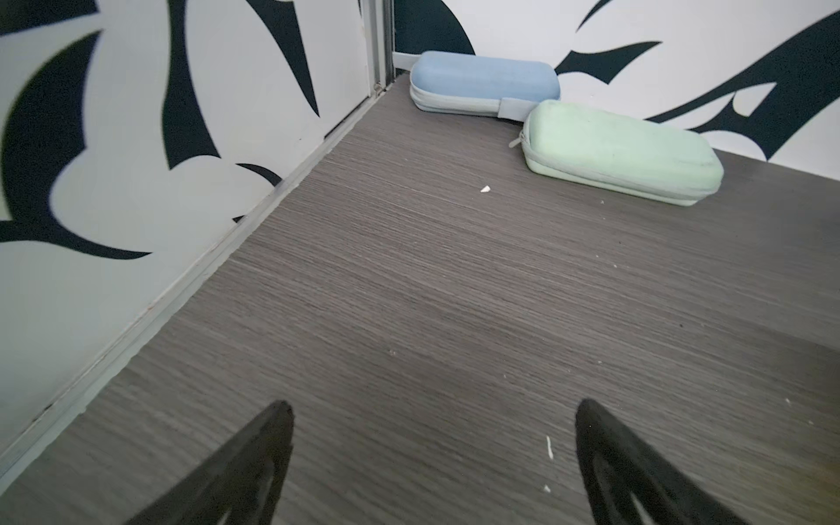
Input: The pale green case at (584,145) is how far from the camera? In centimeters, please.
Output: It's roughly 27.2 cm from the lens.
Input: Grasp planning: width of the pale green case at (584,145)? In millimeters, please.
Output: Around 73 mm, I'd say.
